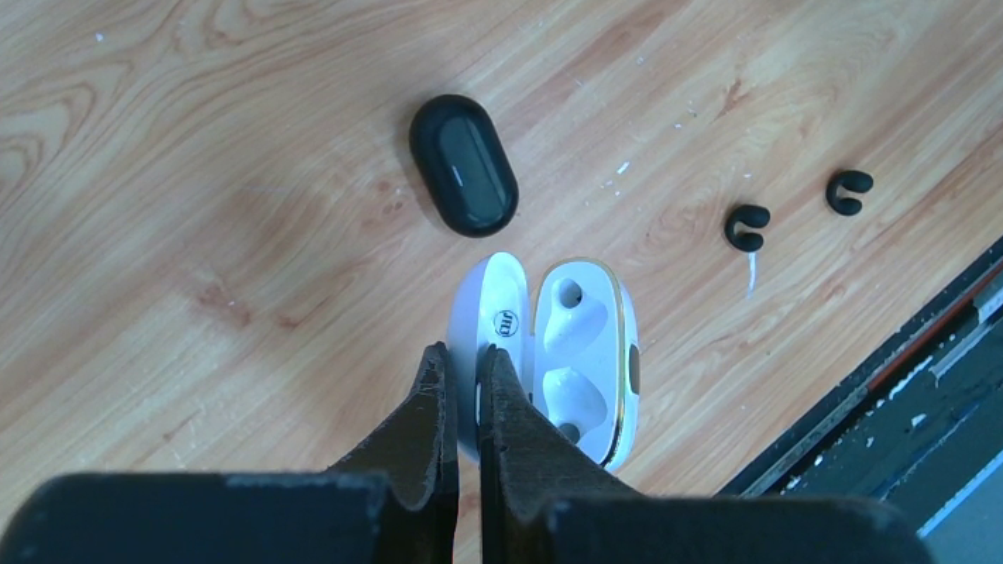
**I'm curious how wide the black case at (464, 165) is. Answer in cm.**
3.9 cm

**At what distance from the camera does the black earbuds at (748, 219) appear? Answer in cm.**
33.8 cm

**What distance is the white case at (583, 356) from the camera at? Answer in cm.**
14.8 cm

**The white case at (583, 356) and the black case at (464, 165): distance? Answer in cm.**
14.7 cm

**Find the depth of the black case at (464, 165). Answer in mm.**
272 mm

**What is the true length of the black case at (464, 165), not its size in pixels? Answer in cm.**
6.7 cm

